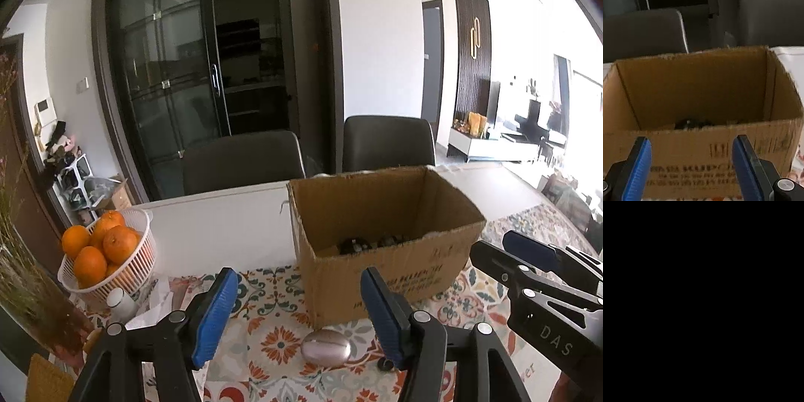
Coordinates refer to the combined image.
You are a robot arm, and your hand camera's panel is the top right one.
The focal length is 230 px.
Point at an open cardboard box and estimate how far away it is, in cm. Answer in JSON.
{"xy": [695, 146], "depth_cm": 21.9}
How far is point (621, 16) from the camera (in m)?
0.697
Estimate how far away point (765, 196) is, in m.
0.072
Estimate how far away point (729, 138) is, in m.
0.209
